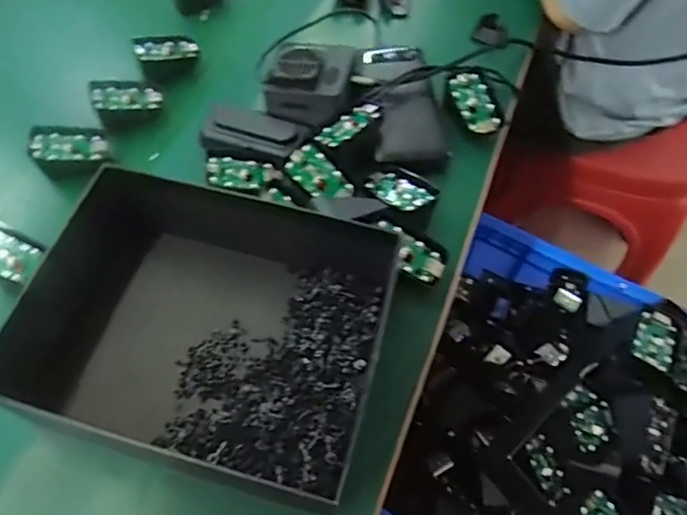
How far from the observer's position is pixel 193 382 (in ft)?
1.318

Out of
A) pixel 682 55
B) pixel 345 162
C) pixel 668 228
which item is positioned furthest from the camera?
pixel 668 228

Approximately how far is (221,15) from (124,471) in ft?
1.649

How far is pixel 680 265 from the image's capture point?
52.60 inches

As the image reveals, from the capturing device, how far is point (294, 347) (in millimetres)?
415

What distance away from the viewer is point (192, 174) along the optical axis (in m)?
0.508

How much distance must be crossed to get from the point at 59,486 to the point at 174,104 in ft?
1.216

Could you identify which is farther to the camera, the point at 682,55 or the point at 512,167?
the point at 512,167

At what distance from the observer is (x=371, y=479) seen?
38.1cm

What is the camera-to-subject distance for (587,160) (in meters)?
0.859

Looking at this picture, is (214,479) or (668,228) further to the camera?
(668,228)

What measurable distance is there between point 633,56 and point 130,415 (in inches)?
25.90

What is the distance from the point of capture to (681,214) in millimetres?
865

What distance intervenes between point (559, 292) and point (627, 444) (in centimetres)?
23.3

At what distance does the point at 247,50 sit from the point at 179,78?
84 millimetres

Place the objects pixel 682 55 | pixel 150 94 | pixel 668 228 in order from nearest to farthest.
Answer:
pixel 150 94, pixel 682 55, pixel 668 228

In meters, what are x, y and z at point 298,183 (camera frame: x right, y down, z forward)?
(-0.040, -0.065, 0.478)

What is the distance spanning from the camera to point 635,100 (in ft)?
2.290

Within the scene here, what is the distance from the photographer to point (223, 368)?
0.409m

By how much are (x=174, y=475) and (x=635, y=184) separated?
2.560ft

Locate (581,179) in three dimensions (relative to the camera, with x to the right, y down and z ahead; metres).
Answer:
(0.362, -0.120, 0.873)

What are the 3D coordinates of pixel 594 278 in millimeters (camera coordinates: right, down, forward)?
(302, 25, 688)

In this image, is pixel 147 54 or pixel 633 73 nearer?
pixel 147 54
